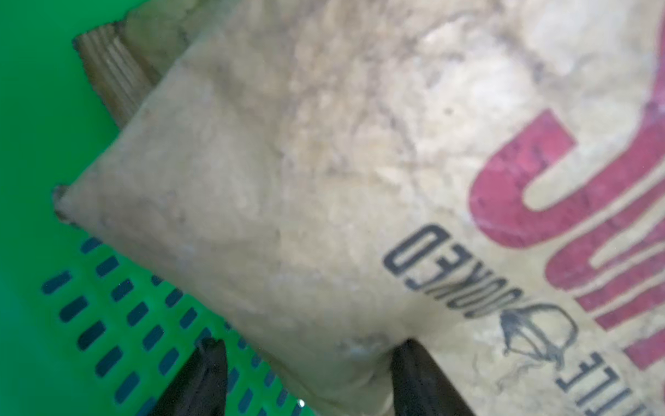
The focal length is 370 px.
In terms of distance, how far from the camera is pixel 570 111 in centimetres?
6.5

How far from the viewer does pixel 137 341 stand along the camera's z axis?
0.092 metres

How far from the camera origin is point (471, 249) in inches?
3.09

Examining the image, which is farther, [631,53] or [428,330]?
[428,330]

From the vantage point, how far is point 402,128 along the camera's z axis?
65 millimetres

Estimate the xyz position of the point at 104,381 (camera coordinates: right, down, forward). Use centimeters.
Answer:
(-5.1, 3.6, 8.4)

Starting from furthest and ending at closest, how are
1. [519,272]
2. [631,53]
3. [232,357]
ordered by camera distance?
[232,357] → [519,272] → [631,53]

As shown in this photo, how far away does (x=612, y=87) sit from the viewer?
2.48 inches

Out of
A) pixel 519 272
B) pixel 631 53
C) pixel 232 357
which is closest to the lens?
pixel 631 53

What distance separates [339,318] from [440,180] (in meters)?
0.037

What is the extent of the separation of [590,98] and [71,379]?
0.113 metres

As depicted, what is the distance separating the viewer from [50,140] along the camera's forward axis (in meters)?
0.082

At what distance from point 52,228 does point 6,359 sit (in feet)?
0.083

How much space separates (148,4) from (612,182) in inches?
4.54

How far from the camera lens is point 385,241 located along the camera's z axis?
77mm

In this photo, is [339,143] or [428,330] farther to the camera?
[428,330]

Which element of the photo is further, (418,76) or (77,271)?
(77,271)

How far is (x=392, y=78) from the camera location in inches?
2.42

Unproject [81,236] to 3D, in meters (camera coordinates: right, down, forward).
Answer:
(-0.060, 0.006, 0.086)

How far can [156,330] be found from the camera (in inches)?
3.79

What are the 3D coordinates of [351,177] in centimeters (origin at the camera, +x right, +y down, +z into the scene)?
(0.3, -0.6, 7.2)

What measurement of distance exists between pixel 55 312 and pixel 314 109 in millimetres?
70

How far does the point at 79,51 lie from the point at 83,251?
0.047 meters
